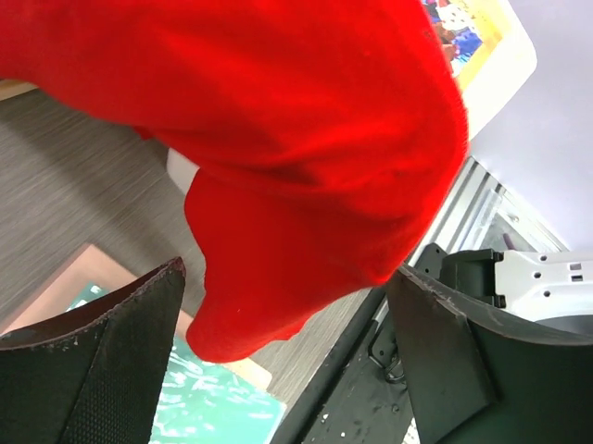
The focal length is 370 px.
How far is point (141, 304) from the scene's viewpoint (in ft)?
0.344

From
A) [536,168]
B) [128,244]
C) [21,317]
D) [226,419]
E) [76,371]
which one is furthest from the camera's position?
[536,168]

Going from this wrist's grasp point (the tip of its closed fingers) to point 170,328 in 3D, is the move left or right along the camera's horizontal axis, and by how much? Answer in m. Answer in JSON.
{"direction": "left", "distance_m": 0.043}

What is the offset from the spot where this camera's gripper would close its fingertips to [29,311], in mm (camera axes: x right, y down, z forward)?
(-236, 60, 172)

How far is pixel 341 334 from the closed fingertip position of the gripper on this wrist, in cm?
32.6

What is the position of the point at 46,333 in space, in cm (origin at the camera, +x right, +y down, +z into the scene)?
(-5.4, 2.4, 7.7)

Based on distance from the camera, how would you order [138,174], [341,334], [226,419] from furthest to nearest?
1. [341,334]
2. [138,174]
3. [226,419]

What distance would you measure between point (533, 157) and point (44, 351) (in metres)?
0.692

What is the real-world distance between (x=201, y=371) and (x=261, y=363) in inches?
2.66

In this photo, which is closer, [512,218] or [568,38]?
[568,38]

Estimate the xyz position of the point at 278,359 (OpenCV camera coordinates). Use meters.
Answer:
(-0.021, 0.152, 0.407)

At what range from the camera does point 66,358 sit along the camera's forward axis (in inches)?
2.75

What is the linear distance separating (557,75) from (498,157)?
6.42 inches

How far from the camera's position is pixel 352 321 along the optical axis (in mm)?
459

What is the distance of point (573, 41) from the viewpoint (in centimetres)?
45.2

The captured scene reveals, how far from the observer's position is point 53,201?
0.373m

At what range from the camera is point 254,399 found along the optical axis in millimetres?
376

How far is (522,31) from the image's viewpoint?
0.338 metres

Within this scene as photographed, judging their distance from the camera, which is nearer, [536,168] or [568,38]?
[568,38]

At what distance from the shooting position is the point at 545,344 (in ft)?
0.203

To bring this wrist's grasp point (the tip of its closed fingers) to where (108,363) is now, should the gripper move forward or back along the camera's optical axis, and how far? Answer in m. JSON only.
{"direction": "back", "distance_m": 0.063}

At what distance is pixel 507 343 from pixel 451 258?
13.74 inches

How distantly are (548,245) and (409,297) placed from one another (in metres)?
0.661

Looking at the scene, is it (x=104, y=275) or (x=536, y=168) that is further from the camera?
(x=536, y=168)

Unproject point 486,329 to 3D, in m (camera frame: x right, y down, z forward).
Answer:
(0.041, 0.023, 0.079)

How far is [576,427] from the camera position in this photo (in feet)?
0.187

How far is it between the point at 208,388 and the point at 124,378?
0.972 ft
